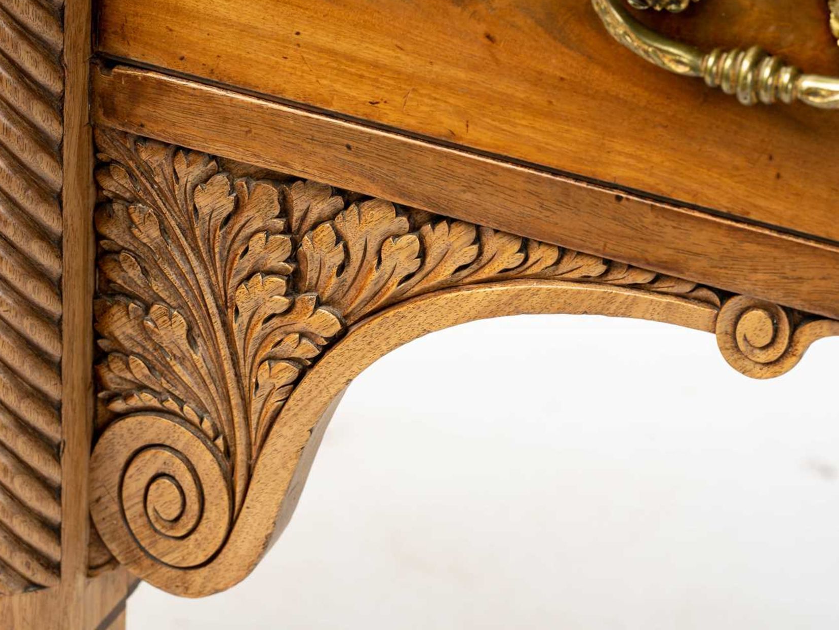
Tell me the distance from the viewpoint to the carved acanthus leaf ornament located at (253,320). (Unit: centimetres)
65.5
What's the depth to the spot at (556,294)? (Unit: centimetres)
59.8
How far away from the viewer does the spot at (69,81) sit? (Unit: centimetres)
62.3
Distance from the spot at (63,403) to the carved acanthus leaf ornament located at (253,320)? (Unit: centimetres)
6.8
